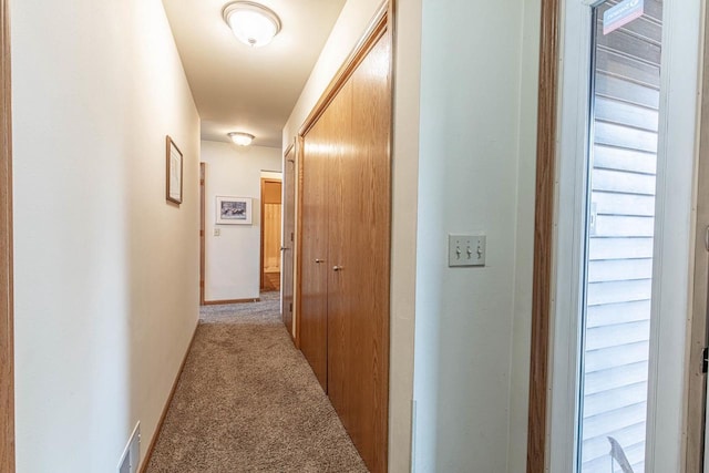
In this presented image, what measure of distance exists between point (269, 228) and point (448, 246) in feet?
24.5

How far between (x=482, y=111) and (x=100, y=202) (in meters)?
1.35

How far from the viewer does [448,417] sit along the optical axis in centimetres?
116

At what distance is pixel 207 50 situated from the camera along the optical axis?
7.82ft

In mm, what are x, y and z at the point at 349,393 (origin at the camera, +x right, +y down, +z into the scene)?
(-27, 861, 1836)

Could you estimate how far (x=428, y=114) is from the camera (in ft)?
3.61

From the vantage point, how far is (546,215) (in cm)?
111

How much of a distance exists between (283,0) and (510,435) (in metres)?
2.33

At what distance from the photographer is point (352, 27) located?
5.77 feet

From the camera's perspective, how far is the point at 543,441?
1.11 meters

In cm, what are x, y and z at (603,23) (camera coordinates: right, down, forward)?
(75, -65, 102)

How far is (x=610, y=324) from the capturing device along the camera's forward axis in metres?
1.00

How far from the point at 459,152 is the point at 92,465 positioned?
1569 millimetres

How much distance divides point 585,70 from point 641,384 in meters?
0.93

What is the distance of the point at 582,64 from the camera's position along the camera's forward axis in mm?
1047

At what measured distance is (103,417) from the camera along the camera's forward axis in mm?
1159

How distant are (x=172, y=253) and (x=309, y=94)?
1.62 m

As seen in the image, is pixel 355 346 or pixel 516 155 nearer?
pixel 516 155

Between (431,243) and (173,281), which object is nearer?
(431,243)

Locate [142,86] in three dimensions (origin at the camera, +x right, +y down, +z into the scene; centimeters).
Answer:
(-101, -71, 159)

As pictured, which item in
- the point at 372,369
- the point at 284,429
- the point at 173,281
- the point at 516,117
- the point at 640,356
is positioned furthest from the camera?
the point at 173,281

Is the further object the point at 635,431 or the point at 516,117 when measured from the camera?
the point at 516,117

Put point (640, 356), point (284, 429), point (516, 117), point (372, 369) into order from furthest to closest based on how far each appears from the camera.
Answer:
point (284, 429)
point (372, 369)
point (516, 117)
point (640, 356)
